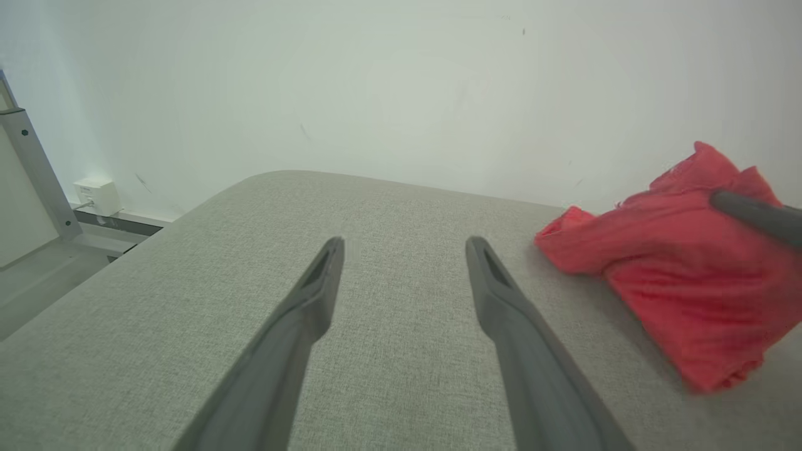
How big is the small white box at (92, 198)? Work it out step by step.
True size ~ 9.5 cm
Edges: (79, 202), (116, 192)
Size in pixels = sqrt((116 - 79)**2 + (202 - 192)**2) = 38 px
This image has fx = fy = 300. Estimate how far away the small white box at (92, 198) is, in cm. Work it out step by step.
Distance from the camera = focal length * true size / size in pixels = 300 * 9.5 / 38 = 75.0 cm
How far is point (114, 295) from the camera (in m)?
0.239
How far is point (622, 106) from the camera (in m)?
0.544
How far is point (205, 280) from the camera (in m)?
0.257
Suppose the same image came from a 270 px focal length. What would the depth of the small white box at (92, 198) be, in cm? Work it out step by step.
Distance from the camera = focal length * true size / size in pixels = 270 * 9.5 / 38 = 67.5 cm
